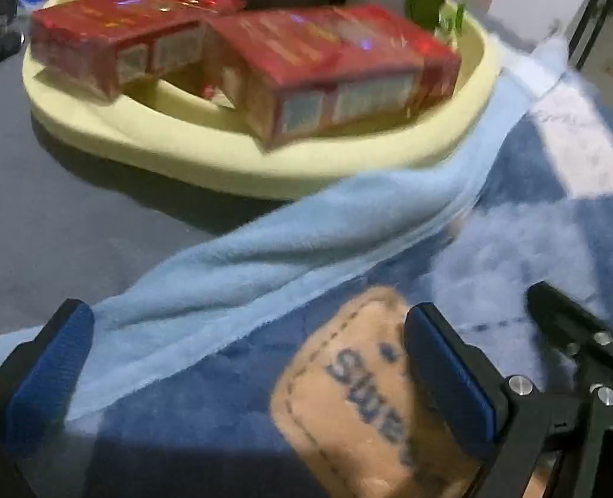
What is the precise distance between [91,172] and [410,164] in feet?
0.396

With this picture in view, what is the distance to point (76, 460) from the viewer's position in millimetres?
75

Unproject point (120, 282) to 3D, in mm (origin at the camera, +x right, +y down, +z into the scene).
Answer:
(-60, 12, 109)

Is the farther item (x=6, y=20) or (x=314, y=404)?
(x=6, y=20)

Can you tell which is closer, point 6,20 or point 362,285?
point 362,285

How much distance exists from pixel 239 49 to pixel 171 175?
0.045 m

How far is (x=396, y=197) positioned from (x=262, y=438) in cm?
8.1

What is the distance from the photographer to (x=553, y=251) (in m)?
0.147

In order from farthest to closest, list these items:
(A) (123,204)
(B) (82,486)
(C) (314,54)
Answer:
(A) (123,204) > (C) (314,54) > (B) (82,486)

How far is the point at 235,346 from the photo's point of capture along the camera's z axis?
0.102 metres

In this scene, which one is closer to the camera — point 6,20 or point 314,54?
point 314,54

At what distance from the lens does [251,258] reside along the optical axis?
105 mm

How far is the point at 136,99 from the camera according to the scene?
11.1 cm

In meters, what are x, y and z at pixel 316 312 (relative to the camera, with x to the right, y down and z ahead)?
(0.003, 0.019, 0.112)

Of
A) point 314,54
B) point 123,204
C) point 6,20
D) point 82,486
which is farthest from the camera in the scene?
point 6,20

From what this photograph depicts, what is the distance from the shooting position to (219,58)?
0.107 meters

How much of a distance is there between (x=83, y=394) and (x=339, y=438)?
7.3cm

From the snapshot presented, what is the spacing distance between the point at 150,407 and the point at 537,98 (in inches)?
11.39

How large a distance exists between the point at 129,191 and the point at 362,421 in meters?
0.113

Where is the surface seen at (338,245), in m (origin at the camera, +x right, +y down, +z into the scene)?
(0.009, -0.001, 0.110)

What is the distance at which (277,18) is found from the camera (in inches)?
4.44

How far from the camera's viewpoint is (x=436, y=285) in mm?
128

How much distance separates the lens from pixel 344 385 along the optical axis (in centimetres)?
10.3
